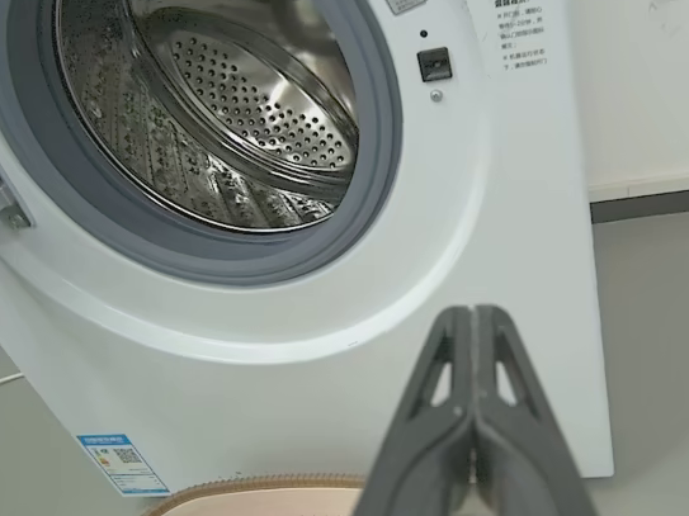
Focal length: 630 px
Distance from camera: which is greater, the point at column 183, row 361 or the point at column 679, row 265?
the point at column 679, row 265

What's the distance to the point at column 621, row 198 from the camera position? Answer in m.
1.063 m

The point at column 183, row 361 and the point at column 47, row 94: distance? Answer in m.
0.272 m

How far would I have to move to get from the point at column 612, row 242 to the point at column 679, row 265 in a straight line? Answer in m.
0.132 m

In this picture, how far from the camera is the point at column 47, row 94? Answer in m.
0.607 m

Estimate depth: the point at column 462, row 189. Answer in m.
0.503 m

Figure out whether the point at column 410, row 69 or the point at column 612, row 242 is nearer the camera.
the point at column 410, row 69

